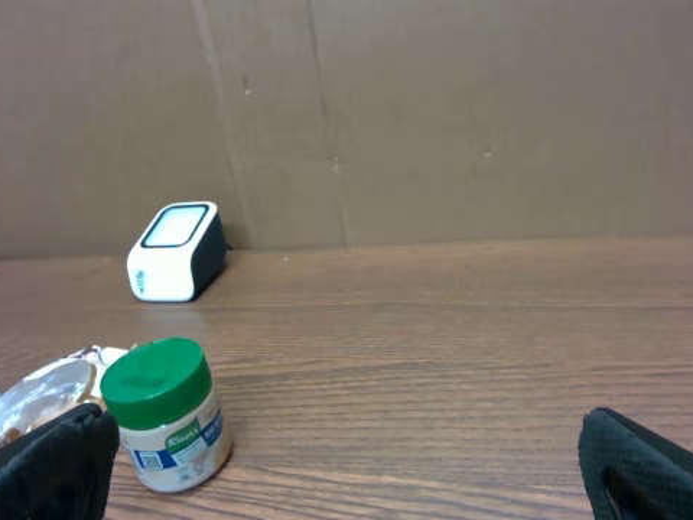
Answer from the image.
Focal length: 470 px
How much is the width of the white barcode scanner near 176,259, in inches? 4.6
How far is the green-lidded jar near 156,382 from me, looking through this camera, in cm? 29.2
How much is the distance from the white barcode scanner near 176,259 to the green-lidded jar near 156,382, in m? 0.288
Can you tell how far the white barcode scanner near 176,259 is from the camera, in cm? 55.6
